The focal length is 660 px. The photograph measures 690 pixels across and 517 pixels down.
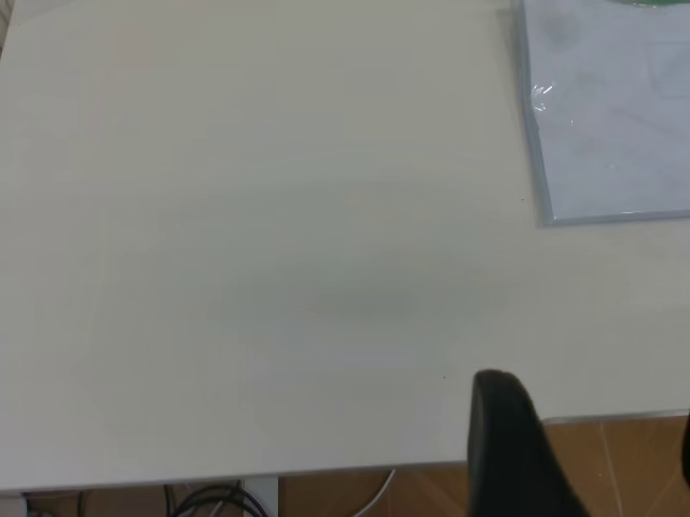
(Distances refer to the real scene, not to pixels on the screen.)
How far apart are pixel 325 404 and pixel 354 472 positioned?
0.049 metres

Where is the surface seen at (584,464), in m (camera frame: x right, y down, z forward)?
(0.432, 0.370, 1.238)

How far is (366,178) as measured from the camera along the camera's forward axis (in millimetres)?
545

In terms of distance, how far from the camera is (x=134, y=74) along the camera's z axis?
601mm

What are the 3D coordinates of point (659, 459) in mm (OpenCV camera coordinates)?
(571, 360, 1242)

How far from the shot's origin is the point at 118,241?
20.67 inches

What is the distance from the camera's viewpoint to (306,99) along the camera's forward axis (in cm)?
58.2

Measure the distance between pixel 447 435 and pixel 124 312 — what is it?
0.253 m

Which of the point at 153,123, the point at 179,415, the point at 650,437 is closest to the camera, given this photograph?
the point at 179,415

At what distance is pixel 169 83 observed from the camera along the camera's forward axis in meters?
0.595

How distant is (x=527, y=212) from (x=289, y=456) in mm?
261

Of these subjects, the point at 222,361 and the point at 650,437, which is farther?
the point at 650,437

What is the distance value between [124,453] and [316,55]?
0.375m

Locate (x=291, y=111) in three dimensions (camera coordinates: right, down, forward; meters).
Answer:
(-0.053, -0.136, 0.577)

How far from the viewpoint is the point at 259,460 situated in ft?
1.460

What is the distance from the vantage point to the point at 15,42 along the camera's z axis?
2.046ft

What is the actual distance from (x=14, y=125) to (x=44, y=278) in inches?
6.26

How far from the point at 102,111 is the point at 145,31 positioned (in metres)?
0.095

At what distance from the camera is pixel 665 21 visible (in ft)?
1.979

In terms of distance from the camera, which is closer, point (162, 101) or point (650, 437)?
point (162, 101)

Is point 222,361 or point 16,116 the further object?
point 16,116

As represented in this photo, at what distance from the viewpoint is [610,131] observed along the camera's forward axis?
1.817 ft

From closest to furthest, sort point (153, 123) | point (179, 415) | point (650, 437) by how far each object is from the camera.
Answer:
point (179, 415) < point (153, 123) < point (650, 437)
